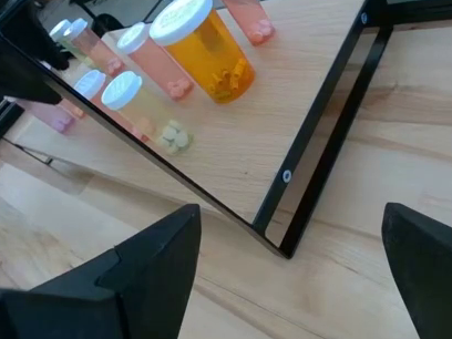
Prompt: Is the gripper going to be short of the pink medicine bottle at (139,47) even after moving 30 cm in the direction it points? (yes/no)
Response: no

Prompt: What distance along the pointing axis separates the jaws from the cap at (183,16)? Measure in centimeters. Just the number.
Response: 11.5

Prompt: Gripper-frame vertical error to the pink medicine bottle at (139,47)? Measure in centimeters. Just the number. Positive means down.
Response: -3.9

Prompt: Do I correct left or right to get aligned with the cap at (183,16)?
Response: left

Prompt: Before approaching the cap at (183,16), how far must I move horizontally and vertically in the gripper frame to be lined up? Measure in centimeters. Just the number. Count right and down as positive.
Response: -4.9, -5.7

